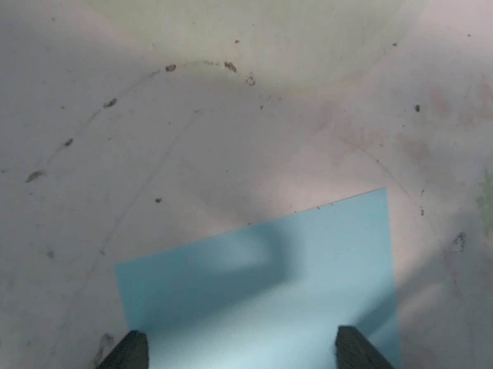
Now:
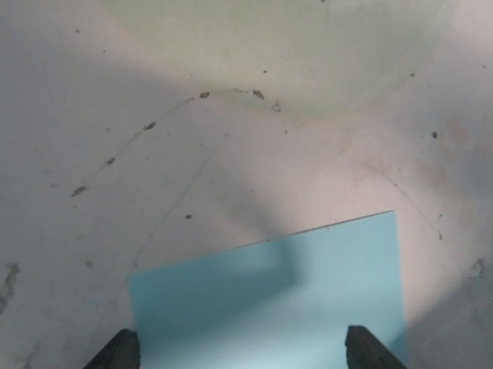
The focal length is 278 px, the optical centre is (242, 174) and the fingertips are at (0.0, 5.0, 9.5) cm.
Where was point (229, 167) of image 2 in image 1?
[202, 146]
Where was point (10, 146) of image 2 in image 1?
out of view
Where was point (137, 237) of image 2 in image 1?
[103, 224]
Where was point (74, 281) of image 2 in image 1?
[35, 273]
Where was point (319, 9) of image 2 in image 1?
out of view
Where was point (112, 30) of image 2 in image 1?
out of view
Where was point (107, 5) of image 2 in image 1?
out of view
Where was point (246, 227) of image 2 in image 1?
[222, 210]
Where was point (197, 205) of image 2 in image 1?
[167, 188]
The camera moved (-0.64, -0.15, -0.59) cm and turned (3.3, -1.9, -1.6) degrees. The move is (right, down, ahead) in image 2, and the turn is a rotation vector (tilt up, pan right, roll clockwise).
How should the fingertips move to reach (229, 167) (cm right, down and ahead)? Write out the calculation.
In image 1: (202, 146)
Lens distortion: small
With the camera's turn undone = (202, 146) rotated by (-3.3, 1.9, 1.6) degrees = (212, 161)
Shift in x = 212 - 229 = -17 px
Pixels from centre = 212 - 242 = -30 px
Depth = (focal length * move right - pixels from centre * move ahead) / shift = (278 * (-0.64) - (-30) * (-0.59)) / (-17) = (-177.92 - 17.7) / (-17) = -195.62 / (-17) = 11.5 cm
Right of the camera = (x - centre x) * depth / focal length = (229 - 242) * 11.5 / 278 = -0.5 cm
Down from the camera = (y - centre y) * depth / focal length = (167 - 174) * 11.5 / 278 = -0.3 cm
Offset = (right, down, depth) - fingertips = (-0.5, -0.3, 11.5) - (0.0, 5.0, 9.5) = (-0.5, -5.3, 2.0) cm
Would closing now pinch that exact spot? no
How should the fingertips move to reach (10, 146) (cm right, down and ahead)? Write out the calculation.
In image 1: out of view, so can't triangulate
Depth by eye ~ 8.6 cm
Right of the camera = (x - centre x) * depth / focal length = (10 - 242) * 8.6 / 278 = -7.2 cm
Down from the camera = (y - centre y) * depth / focal length = (146 - 174) * 8.6 / 278 = -0.9 cm
Offset = (right, down, depth) - fingertips = (-7.2, -0.9, 8.6) - (0.0, 5.0, 9.5) = (-7.2, -5.9, -0.9) cm
Would closing now pinch that exact spot? no
